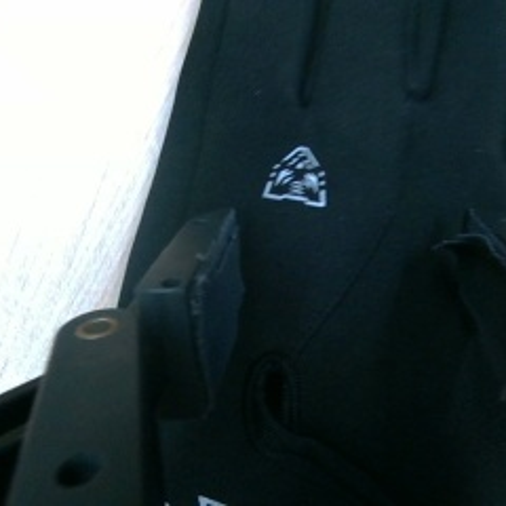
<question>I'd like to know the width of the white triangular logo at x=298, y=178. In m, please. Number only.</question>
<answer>0.012</answer>
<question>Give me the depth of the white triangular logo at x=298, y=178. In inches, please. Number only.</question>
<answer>4.1</answer>
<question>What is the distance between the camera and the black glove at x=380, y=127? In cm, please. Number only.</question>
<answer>10.8</answer>
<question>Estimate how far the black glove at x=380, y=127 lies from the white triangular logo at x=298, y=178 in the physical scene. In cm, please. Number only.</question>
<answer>2.3</answer>
